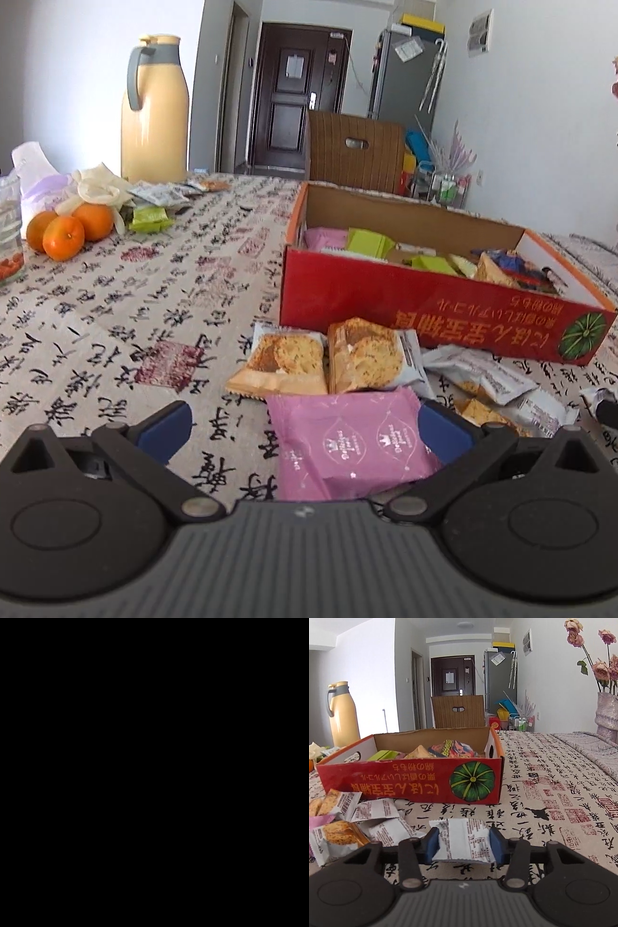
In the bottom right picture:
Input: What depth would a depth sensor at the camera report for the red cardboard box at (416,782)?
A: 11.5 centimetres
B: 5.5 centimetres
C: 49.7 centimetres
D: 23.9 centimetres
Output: D
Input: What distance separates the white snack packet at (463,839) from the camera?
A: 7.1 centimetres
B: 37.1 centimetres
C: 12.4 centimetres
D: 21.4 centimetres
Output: C
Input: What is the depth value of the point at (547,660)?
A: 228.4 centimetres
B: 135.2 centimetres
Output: B
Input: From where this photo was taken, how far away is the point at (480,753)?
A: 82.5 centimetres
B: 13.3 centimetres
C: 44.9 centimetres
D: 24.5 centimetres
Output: C
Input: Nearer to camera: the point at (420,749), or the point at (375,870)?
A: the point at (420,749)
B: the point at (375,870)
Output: B
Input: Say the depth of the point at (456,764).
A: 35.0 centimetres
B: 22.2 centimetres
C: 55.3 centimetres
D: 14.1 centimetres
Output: B
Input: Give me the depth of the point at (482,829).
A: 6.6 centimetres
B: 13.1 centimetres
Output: B
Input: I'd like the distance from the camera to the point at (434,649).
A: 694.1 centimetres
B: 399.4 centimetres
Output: B
